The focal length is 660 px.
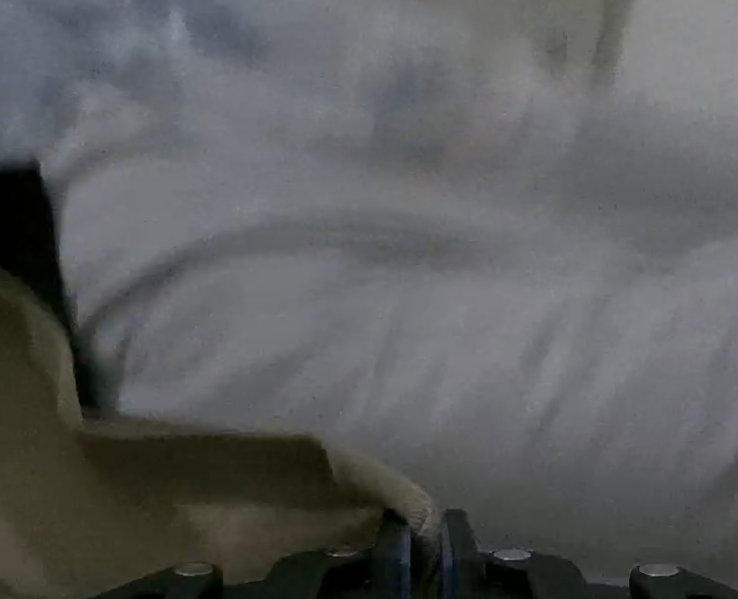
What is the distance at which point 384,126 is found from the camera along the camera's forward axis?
18.65 inches

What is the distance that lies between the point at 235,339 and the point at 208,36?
32.2 centimetres

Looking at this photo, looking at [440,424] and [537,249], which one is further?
[537,249]

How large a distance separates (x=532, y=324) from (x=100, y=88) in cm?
34.3

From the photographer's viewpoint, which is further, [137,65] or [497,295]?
[137,65]

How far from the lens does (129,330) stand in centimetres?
33.6

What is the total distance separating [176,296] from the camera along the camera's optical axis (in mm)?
334

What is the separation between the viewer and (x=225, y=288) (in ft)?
1.083

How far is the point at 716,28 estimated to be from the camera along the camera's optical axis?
67.0 centimetres

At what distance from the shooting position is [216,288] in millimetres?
331

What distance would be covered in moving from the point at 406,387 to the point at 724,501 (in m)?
0.150

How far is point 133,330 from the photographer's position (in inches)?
13.20

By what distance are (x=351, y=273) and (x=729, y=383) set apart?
0.185m

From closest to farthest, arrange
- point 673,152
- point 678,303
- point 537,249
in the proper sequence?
point 678,303
point 537,249
point 673,152

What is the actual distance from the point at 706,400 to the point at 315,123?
325mm

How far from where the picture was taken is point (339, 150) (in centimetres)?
45.0

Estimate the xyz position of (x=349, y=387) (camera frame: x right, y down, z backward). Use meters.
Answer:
(-0.009, 0.038, -0.290)

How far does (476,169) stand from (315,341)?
218 millimetres

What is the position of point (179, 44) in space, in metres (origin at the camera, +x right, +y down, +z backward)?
(-0.157, -0.210, -0.507)

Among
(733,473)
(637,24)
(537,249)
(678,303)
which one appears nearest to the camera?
(733,473)

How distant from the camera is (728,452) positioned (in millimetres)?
251

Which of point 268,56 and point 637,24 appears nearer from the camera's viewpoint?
point 268,56

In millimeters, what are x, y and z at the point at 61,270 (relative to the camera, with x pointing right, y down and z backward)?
(-177, -19, -356)
